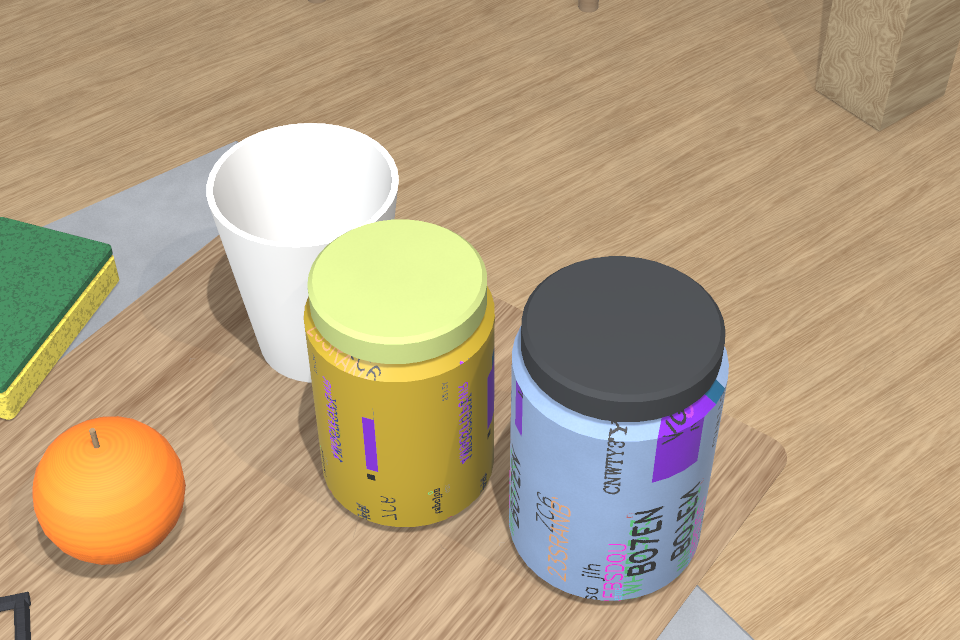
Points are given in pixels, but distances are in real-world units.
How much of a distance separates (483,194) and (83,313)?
1.059 metres

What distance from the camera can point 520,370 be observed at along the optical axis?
1.823 feet

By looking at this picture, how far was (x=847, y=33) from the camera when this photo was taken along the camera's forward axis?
179.9 cm

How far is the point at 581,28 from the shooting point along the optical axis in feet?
6.542

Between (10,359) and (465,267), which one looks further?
(10,359)

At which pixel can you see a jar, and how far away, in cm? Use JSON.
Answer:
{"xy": [402, 371], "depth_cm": 56.7}

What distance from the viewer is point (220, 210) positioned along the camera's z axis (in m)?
0.656

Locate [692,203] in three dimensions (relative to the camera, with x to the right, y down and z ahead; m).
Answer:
(0.253, -0.139, 1.739)

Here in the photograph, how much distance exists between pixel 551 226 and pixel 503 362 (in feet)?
3.318

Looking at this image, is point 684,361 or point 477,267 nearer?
point 684,361

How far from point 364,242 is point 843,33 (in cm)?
134.8

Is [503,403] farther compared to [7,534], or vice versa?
[503,403]

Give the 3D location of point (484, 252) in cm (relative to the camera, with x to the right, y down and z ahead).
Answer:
(0.5, -7.8, 168.0)

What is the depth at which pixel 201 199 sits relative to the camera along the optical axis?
31.36 inches

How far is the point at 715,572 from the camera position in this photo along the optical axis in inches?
53.92

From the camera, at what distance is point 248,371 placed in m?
0.707

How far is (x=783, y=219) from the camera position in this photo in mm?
1718

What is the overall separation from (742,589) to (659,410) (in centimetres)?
87.4
